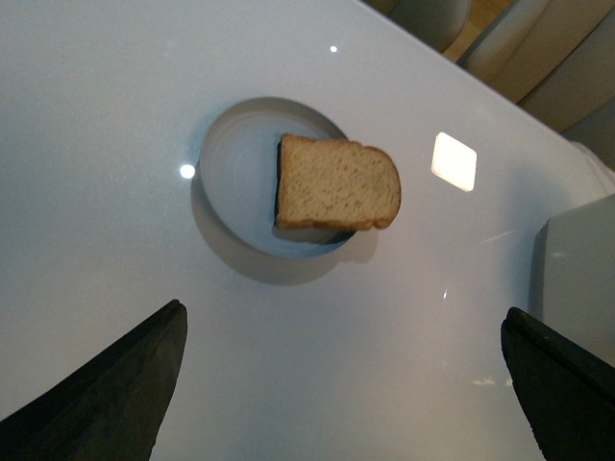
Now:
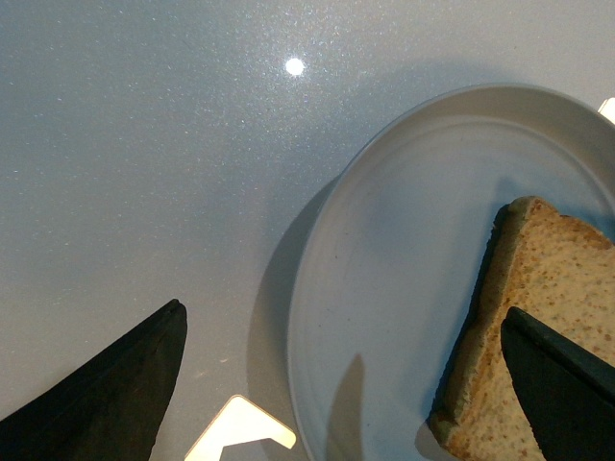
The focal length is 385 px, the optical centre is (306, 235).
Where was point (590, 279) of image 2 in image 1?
[312, 153]
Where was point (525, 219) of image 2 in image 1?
[283, 140]
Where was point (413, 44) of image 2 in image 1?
[225, 94]
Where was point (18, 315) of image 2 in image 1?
[101, 210]
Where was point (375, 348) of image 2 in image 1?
[243, 200]
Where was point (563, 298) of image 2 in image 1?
[304, 161]
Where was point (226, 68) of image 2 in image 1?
[155, 115]
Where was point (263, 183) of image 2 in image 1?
[181, 151]
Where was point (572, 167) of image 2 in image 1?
[302, 123]
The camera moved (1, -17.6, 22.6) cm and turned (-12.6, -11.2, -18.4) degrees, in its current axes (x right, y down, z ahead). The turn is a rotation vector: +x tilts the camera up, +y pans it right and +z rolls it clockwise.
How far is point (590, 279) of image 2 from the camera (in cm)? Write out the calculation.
Match in image 1: (312, 153)
Lens distortion: small
With the camera's turn undone = (312, 153) rotated by (12.6, 11.2, 18.4) degrees = (434, 76)
Parallax in y = 76 - 279 = -203 px
Pixels from centre = 76 - 235 = -159 px
Depth = (focal length * move down - pixels from centre * move ahead) / parallax = (385 * (-17.6) - (-159) * 22.6) / (-203) = (-6776 - (-3593.4)) / (-203) = -3182.6 / (-203) = 15.7 cm
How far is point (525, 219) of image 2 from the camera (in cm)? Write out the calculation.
Match in image 1: (283, 140)
Lens distortion: small
With the camera's turn undone = (283, 140) rotated by (12.6, 11.2, 18.4) degrees = (408, 52)
Parallax in y = 52 - 219 = -167 px
Pixels from centre = 52 - 235 = -183 px
Depth = (focal length * move down - pixels from centre * move ahead) / parallax = (385 * (-17.6) - (-183) * 22.6) / (-167) = (-6776 - (-4135.8)) / (-167) = -2640.2 / (-167) = 15.8 cm
